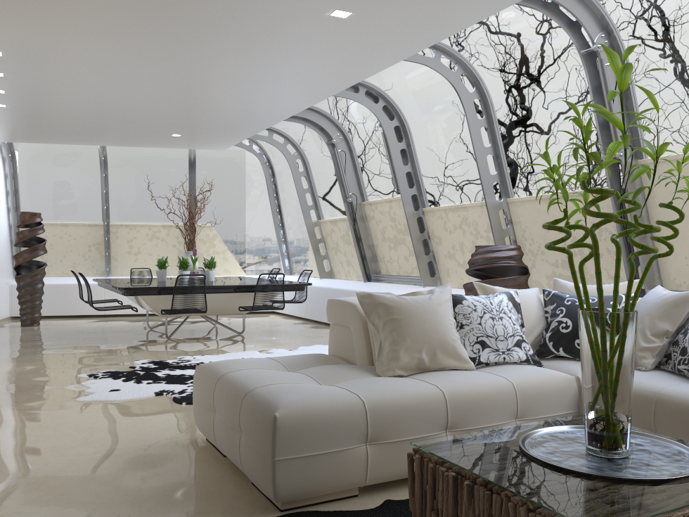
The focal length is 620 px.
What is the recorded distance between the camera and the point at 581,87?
5.50 m

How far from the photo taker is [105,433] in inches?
157

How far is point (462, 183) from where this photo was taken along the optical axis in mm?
7266

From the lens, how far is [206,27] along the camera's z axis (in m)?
4.82

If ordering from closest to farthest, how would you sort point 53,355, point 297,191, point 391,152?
1. point 53,355
2. point 391,152
3. point 297,191

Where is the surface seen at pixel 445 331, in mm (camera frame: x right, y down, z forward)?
(574, 416, 3553)

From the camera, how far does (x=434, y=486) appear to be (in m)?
2.25

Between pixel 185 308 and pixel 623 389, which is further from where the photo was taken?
pixel 185 308

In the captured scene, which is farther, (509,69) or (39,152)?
(39,152)

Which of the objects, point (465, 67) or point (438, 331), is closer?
point (438, 331)

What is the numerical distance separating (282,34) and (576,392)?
3.43 m

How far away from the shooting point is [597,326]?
7.25ft

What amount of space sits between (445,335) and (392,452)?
33.1 inches

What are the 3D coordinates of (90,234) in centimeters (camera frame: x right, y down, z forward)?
(-469, -44, 1147)

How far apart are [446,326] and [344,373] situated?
646 millimetres

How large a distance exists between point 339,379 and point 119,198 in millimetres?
9264

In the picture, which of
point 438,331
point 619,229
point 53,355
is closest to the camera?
point 438,331

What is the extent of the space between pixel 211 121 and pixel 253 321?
376 cm

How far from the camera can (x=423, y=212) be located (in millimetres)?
8023

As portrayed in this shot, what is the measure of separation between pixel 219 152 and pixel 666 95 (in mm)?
8260

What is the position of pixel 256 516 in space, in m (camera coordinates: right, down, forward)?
(-0.38, 1.12, 2.72)

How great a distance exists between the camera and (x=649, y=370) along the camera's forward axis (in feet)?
11.5

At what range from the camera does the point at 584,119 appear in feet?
18.3
